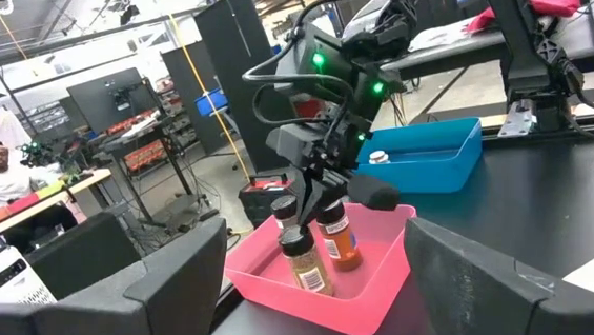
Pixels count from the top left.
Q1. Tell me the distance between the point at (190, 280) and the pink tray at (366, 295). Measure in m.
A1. My estimate is 0.326 metres.

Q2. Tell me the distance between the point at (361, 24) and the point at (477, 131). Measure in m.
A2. My estimate is 0.372 metres.

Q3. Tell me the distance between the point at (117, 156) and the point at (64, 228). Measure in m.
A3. My estimate is 0.775 metres.

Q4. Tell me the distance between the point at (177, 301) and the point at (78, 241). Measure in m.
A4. My estimate is 2.654 metres.

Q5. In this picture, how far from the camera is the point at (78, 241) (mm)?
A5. 2235 millimetres, roughly.

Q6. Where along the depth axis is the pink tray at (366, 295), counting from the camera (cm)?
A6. Estimated at 36.6 centimetres.

